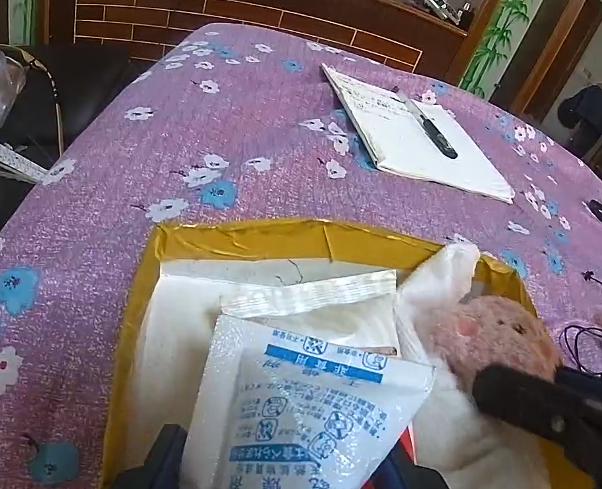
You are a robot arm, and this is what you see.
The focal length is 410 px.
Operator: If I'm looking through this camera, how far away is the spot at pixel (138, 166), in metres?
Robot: 0.230 metres
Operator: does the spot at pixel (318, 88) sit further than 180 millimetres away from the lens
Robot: yep
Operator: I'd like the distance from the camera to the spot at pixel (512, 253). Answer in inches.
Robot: 11.1 inches
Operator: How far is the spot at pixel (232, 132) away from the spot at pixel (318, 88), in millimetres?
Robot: 155 millimetres
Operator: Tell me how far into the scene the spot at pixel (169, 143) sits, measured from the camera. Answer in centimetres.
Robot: 25.7 centimetres
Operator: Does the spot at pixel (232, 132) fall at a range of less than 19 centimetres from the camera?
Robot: nope
